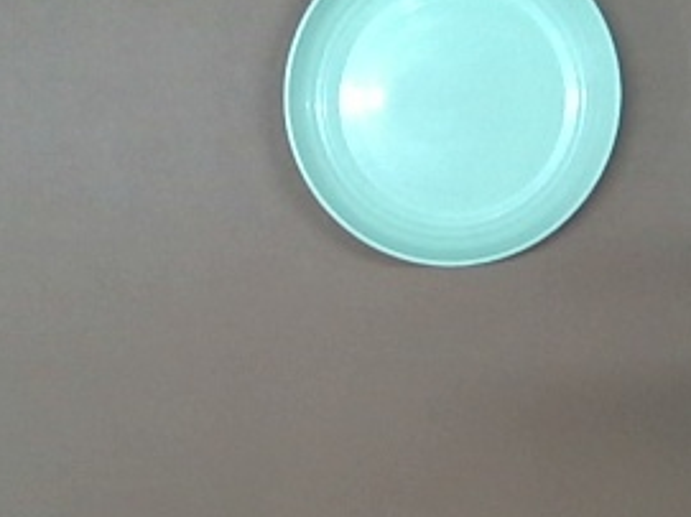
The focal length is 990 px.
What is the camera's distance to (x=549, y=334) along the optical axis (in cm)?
62.3

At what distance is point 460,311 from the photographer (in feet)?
2.05

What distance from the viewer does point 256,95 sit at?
622mm

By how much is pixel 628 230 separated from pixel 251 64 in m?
0.26

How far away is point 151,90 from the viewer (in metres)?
0.63

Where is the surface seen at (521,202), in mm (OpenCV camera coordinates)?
(109, -34, 607)

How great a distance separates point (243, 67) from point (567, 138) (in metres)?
0.20

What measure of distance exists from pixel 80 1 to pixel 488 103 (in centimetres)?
25.9

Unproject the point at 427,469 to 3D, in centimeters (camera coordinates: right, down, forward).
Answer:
(5.4, 13.8, 63.8)

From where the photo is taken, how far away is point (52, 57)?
63.0 centimetres

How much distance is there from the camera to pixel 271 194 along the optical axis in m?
0.63

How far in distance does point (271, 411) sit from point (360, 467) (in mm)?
69

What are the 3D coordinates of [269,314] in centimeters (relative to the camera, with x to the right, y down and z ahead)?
(-4.8, 3.6, 63.5)

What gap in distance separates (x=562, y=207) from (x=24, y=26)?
35.0cm

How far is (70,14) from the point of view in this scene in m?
0.63

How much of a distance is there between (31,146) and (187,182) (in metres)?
0.10

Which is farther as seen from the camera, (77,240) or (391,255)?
(77,240)

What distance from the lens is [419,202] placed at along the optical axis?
614 millimetres

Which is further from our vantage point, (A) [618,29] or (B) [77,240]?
(B) [77,240]

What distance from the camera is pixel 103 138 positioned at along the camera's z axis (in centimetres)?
63.3
